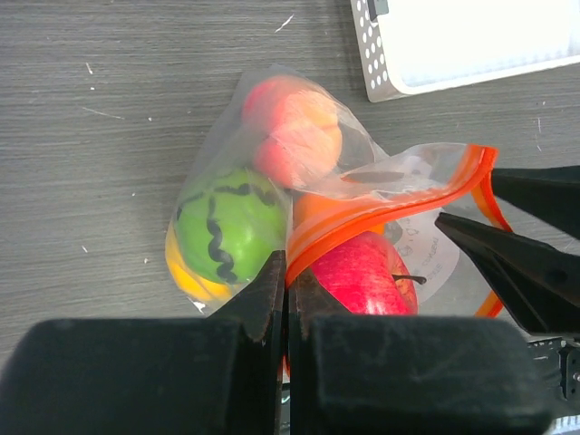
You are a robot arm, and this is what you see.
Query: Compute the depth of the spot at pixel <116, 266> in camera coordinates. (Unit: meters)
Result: Close to 0.342 meters.
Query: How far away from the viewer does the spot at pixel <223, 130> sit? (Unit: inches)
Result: I'd say 13.4 inches.
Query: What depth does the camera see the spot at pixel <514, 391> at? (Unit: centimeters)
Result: That's 3.0 centimeters.
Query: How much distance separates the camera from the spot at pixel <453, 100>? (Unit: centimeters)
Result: It's 38.5 centimeters away.
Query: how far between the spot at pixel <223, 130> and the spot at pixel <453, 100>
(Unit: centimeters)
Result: That's roughly 25.1 centimeters.
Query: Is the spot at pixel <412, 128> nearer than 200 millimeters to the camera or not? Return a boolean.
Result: false
